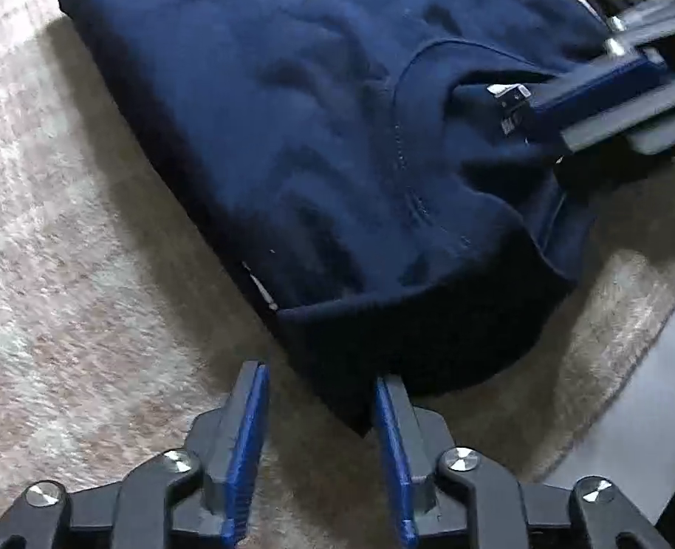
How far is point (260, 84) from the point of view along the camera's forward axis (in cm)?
16.3

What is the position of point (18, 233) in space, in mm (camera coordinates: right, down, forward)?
(-120, -14, 140)

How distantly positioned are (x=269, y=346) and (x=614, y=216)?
0.627ft

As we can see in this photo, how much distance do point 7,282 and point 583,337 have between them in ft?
0.78

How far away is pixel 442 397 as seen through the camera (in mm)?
160

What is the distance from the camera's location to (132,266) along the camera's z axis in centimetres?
14.7

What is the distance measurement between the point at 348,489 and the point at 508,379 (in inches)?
2.97

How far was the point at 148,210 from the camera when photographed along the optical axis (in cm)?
15.6

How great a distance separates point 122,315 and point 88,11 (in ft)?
0.49

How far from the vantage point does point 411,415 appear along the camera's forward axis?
0.10 m

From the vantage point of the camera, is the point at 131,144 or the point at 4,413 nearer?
the point at 4,413

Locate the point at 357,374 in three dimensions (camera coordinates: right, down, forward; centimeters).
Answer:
(0.6, 2.9, 12.7)

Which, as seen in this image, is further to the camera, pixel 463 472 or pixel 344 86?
pixel 344 86

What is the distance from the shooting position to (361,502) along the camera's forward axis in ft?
0.46

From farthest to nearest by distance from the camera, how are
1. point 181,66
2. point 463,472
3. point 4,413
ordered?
point 181,66
point 4,413
point 463,472

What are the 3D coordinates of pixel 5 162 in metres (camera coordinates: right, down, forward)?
(-0.137, -0.044, 0.147)

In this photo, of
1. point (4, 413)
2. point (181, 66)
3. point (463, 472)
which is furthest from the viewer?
point (181, 66)

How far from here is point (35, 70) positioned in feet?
0.54

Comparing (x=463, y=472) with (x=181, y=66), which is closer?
(x=463, y=472)

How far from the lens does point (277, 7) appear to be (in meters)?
0.18

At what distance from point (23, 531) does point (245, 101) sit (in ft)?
0.50

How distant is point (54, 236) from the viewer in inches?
5.61

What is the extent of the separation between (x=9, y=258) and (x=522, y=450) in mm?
208
